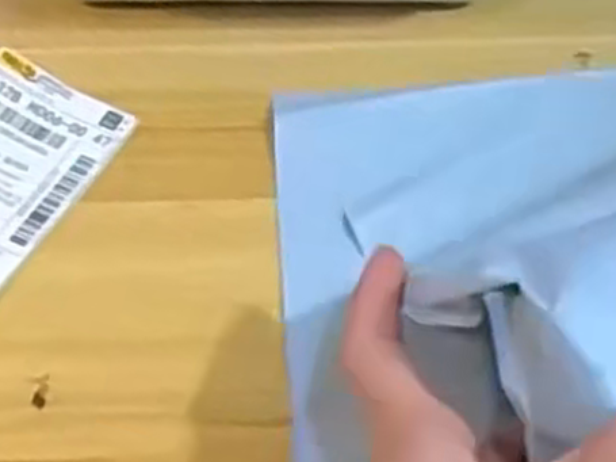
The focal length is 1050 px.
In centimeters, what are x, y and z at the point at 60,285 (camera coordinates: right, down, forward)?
(-10.0, 2.2, 41.8)

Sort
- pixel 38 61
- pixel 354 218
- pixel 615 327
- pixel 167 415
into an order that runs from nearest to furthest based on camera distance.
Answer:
1. pixel 615 327
2. pixel 167 415
3. pixel 354 218
4. pixel 38 61

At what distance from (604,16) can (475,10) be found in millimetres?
59

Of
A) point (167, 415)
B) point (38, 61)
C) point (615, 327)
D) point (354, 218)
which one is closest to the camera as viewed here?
point (615, 327)

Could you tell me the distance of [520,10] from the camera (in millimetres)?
519

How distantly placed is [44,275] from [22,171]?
2.20 inches

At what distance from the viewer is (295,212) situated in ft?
1.449

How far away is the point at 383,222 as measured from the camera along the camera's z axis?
1.436 feet

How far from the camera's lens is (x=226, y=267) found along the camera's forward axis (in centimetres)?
42.9

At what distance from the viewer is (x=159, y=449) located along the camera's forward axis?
384mm

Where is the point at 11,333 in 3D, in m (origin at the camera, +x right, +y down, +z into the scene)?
(-0.116, 0.040, 0.404)

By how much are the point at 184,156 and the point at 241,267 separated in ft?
0.205

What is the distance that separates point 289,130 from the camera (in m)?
0.462

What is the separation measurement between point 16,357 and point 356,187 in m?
0.156

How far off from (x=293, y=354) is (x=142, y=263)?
0.074 metres

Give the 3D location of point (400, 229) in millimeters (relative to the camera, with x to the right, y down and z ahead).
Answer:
(37, -1, 436)

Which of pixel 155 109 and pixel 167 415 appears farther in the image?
pixel 155 109

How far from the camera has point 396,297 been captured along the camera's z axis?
1.103 feet

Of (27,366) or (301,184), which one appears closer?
(27,366)

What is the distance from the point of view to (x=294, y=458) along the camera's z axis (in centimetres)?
38.0

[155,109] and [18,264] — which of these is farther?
[155,109]

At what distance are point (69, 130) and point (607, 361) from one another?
0.918ft

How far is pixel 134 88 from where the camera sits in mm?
485
